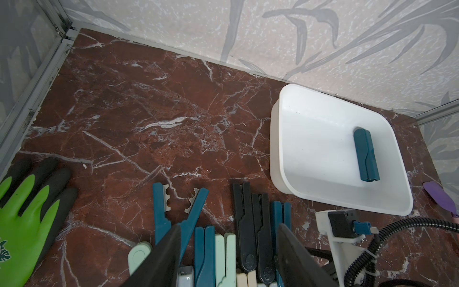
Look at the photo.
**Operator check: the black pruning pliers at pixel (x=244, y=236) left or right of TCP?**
right

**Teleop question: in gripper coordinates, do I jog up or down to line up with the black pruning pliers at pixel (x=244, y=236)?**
down

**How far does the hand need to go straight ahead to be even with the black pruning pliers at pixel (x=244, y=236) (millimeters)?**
126 millimeters

